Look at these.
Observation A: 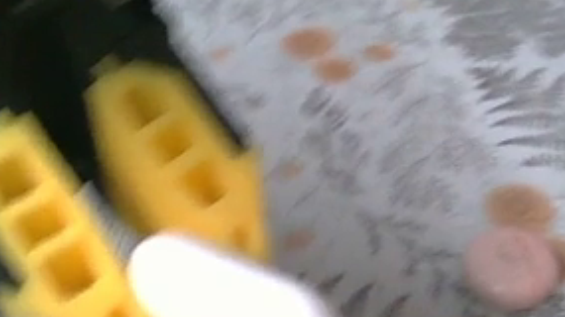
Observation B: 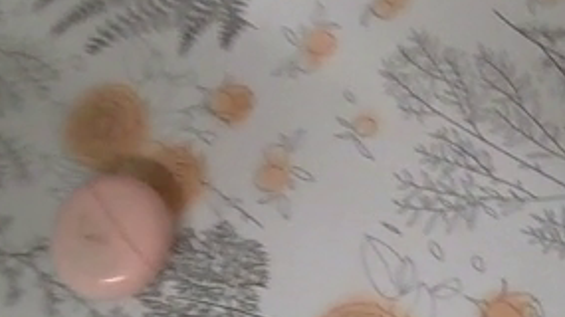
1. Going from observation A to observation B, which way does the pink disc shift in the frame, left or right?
Left.
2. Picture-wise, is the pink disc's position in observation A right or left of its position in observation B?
Right.
